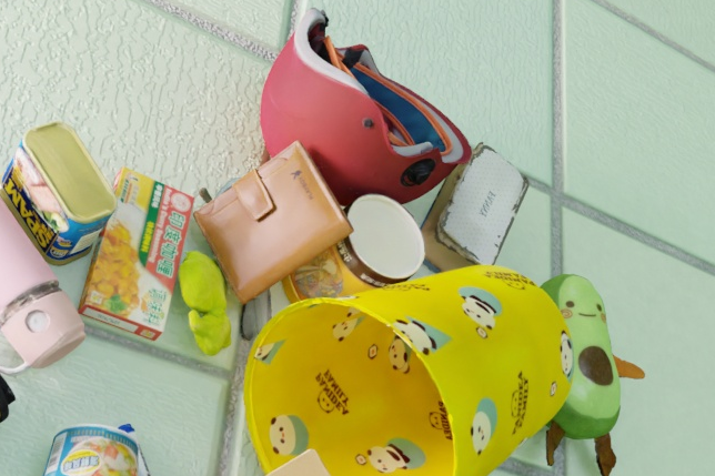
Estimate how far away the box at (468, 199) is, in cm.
118.6
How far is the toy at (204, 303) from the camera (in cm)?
96.6
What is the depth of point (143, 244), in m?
0.95
